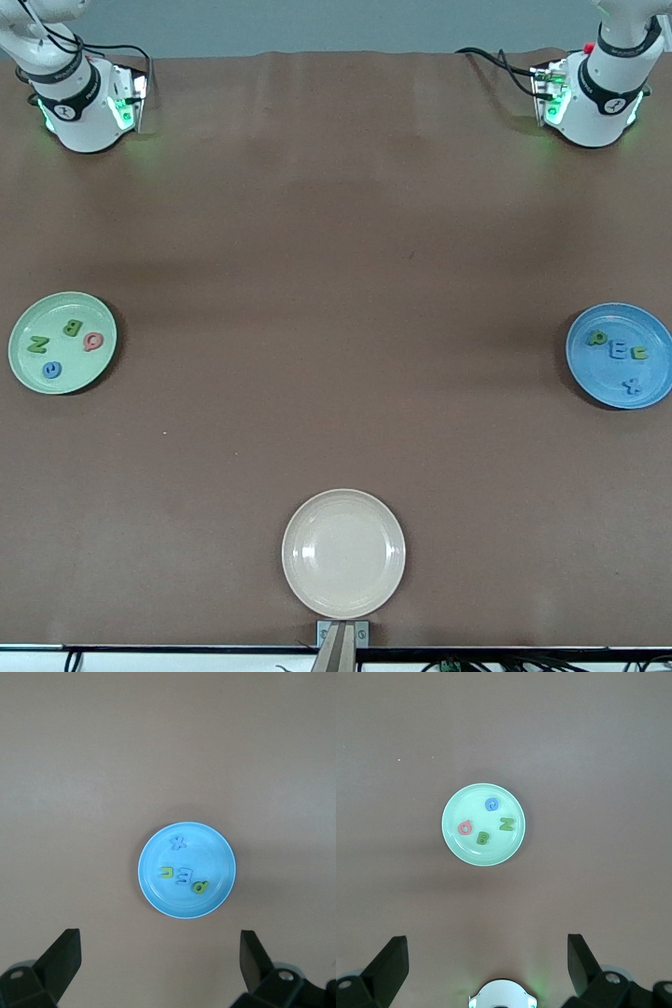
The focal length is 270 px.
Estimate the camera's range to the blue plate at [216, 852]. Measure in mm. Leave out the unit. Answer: 571
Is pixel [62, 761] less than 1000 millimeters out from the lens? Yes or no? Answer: Yes.
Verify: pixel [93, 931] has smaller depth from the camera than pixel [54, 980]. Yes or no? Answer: No.
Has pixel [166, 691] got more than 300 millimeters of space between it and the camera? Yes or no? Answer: Yes.
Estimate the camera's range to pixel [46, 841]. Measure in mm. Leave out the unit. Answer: 553
